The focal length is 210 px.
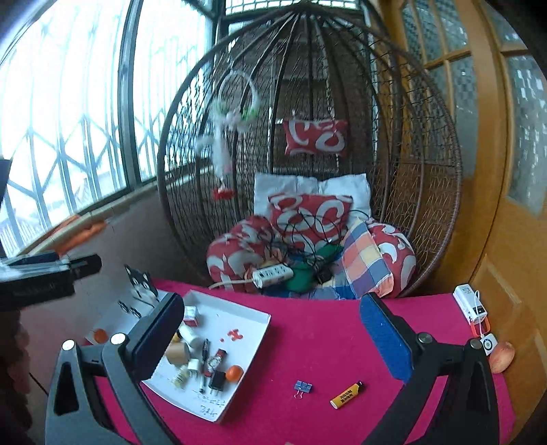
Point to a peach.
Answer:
(502, 357)

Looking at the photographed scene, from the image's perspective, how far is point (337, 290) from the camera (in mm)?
629

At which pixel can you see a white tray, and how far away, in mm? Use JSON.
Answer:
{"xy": [253, 320], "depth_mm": 510}

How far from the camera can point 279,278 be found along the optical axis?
2.100 ft

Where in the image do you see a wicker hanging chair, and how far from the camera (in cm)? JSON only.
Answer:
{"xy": [427, 205], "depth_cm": 59.1}

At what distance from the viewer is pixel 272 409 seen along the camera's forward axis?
11.79 inches

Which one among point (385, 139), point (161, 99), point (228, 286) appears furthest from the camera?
point (161, 99)

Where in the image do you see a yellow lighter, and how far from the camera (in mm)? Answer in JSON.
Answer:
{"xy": [346, 394], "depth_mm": 300}

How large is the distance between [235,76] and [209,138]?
10.54 inches

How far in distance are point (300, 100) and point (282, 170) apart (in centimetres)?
37.4

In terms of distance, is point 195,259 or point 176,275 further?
point 176,275

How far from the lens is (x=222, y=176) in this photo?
2.305 ft

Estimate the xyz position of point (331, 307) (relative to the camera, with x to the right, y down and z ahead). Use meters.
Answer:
(0.165, 0.214, 0.537)

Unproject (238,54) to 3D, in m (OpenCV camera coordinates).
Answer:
(-0.114, -0.602, 0.523)

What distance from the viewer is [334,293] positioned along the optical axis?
0.61 metres

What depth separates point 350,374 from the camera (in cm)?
35.3

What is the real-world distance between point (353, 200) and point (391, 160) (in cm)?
27.0

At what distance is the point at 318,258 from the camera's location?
0.76 m

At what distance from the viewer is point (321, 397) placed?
0.31m

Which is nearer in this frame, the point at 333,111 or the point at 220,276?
the point at 220,276

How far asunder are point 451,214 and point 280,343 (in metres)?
0.61

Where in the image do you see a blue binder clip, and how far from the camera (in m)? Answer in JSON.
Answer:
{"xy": [303, 387], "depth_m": 0.332}
